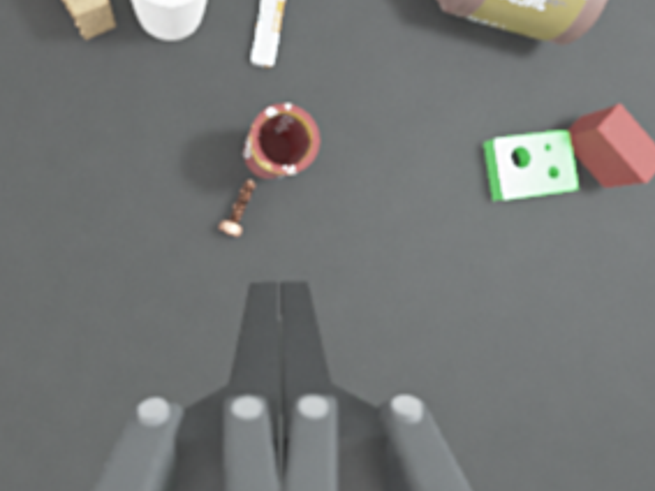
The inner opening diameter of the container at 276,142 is 36 millimeters.
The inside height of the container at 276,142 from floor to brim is 55 millimeters.
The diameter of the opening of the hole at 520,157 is 20 millimeters.
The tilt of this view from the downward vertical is 16°.
